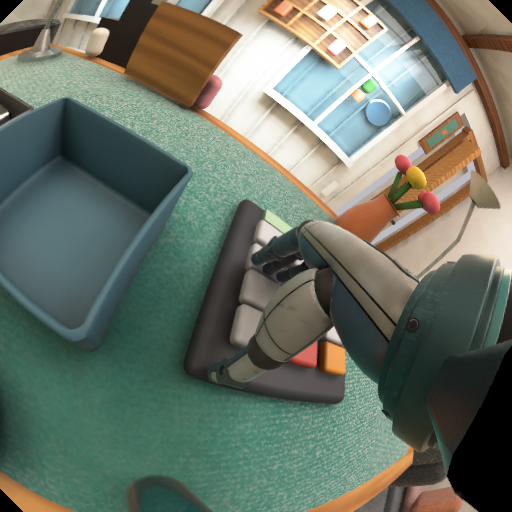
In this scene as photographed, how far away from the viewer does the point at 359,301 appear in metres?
0.061

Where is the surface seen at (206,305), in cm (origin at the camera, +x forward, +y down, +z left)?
(17.5, 4.3, 4.3)

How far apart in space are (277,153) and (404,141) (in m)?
1.315

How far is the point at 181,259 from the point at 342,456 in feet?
1.125

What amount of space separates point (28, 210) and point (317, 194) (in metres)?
2.304

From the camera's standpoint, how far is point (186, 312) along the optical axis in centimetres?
17.5

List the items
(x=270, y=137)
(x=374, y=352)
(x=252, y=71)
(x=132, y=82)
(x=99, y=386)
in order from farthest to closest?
(x=270, y=137) > (x=252, y=71) > (x=132, y=82) > (x=99, y=386) > (x=374, y=352)

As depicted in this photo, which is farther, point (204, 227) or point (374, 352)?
point (204, 227)

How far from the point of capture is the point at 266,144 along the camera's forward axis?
1821 millimetres

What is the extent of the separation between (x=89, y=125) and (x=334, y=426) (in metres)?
0.444

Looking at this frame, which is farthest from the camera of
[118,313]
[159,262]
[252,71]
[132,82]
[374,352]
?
[252,71]

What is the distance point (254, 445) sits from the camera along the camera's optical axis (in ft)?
0.458

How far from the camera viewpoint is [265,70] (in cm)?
127.7

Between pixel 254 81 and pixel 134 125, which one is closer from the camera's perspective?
pixel 134 125

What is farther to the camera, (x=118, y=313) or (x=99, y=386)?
(x=118, y=313)

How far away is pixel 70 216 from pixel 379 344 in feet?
0.765

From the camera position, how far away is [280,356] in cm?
8.9

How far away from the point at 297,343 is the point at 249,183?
1.025 feet

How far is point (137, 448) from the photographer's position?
0.088 m

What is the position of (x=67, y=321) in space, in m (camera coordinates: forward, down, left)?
(0.104, 0.049, 0.140)

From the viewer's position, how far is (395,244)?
2.270 m

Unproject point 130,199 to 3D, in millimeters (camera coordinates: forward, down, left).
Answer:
(183, -58, 130)

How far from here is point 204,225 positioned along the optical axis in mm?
239
